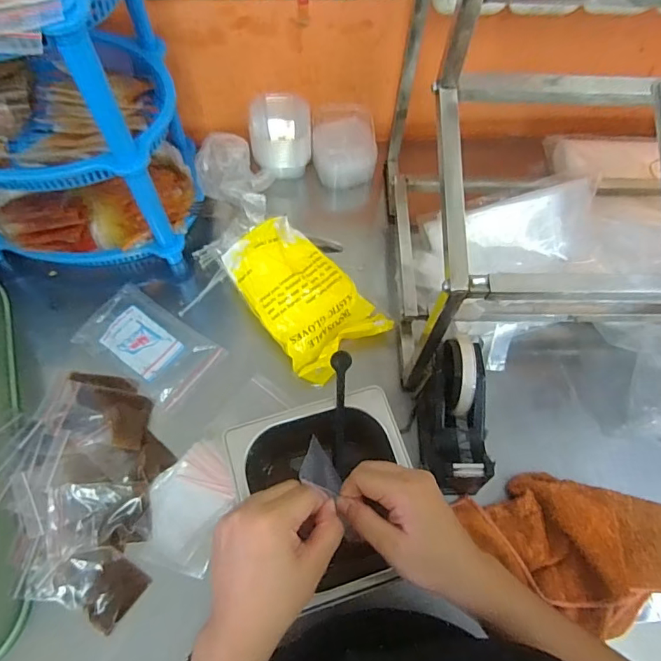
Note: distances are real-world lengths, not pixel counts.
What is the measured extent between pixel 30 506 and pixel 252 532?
1.055 feet

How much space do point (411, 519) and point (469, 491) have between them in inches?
9.22

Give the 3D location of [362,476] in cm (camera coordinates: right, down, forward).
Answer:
(2.4, 10.6, 34.5)

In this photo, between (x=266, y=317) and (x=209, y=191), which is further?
(x=209, y=191)

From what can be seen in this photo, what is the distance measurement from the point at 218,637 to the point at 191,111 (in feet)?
2.09

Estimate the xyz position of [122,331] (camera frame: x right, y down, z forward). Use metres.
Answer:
(-0.247, 0.004, 0.591)

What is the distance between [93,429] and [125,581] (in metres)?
0.17

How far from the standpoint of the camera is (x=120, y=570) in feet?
1.60

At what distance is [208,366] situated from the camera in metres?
0.58

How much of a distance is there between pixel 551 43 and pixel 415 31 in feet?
0.80

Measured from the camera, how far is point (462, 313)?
25.17 inches

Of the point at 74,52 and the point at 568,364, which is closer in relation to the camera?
the point at 74,52

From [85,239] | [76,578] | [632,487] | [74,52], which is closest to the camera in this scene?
[74,52]

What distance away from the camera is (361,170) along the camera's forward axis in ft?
2.32

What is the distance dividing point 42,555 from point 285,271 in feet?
1.28

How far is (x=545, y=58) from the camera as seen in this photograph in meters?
0.69

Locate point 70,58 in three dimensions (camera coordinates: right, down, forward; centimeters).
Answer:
(-19.3, -20.0, 39.2)

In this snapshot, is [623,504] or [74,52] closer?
[74,52]

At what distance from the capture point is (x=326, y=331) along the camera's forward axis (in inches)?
23.08

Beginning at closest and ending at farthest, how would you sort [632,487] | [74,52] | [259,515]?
[259,515] → [74,52] → [632,487]

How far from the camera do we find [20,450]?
0.52 meters

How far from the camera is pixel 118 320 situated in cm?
59.4

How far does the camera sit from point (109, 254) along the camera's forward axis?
615mm
